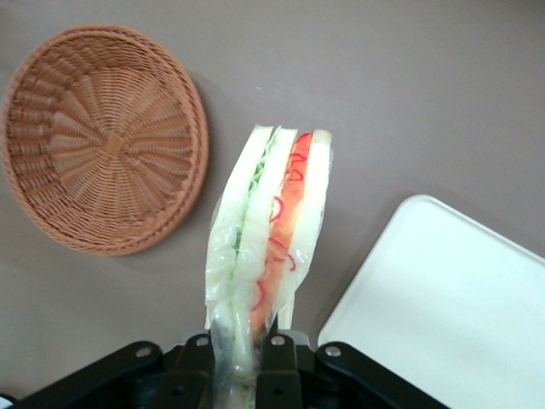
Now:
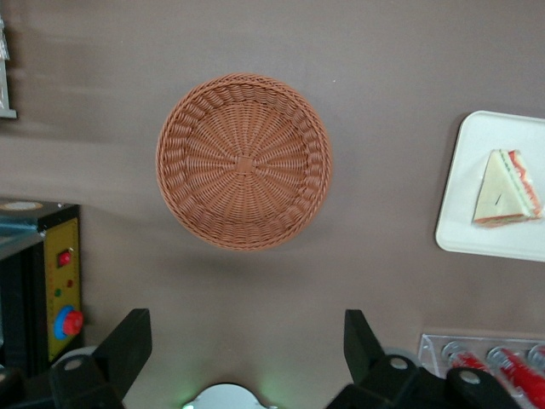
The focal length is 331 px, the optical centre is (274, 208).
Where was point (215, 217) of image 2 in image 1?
[64, 194]
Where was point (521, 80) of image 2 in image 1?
[501, 179]
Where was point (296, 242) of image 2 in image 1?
[148, 265]
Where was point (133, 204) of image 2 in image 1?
out of view
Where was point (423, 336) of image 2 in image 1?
out of view
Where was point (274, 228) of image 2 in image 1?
[116, 235]
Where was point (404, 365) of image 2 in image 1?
on the gripper
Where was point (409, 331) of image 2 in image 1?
out of view
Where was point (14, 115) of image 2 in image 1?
out of view
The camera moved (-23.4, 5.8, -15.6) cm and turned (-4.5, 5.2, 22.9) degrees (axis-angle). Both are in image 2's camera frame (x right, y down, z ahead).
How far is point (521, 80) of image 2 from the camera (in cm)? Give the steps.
In image 1: (501, 179)
Lens distortion: small
With the camera's turn undone = (501, 179) rotated by (4.5, -5.2, -22.9) degrees = (431, 78)
Parallax in x = 431 - 521 = -90 px
Pixels from centre = 431 - 274 = 157 px
Depth = (focal length · move right - pixels from centre · move ahead) / parallax = (331 · (-23.4) - 157 · (-15.6)) / (-90) = (-7745.4 - (-2449.2)) / (-90) = -5296.2 / (-90) = 58.8 cm
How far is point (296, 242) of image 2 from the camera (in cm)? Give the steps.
In image 1: (148, 265)
Lens distortion: small
With the camera's turn undone = (148, 265) rotated by (4.5, -5.2, -22.9) degrees = (144, 292)
Parallax in x = 144 - 296 = -152 px
Pixels from centre = 144 - 274 = -130 px
Depth = (focal length · move right - pixels from centre · move ahead) / parallax = (331 · (-23.4) - (-130) · (-15.6)) / (-152) = (-7745.4 - 2028) / (-152) = -9773.4 / (-152) = 64.3 cm
